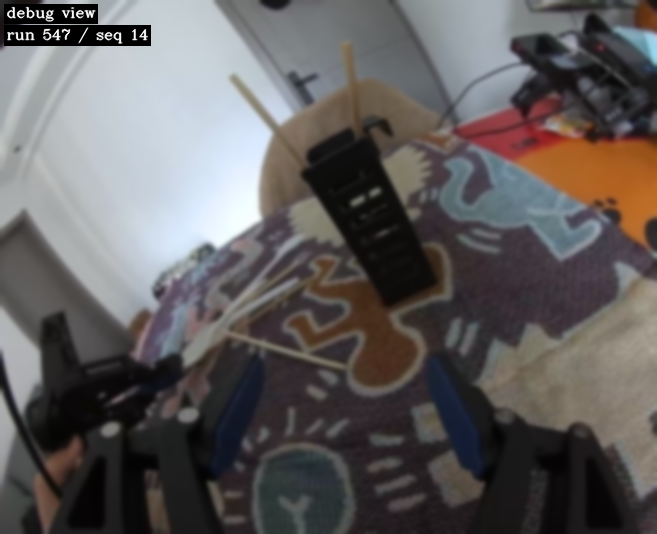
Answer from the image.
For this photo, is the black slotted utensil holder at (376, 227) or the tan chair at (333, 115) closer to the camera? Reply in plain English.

The black slotted utensil holder is nearer.

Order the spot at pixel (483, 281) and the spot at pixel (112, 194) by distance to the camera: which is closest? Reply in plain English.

Looks like the spot at pixel (483, 281).

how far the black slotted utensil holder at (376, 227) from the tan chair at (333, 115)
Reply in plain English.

About 62.0 cm.

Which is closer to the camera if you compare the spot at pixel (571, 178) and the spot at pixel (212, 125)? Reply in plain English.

It's the spot at pixel (571, 178).

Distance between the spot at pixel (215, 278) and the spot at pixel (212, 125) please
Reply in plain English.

About 146.2 cm, straight-line.

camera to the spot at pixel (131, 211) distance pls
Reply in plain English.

Maybe 182.4 cm.

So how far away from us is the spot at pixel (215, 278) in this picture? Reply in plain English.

50.6 cm or so.

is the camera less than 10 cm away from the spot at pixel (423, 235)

nope

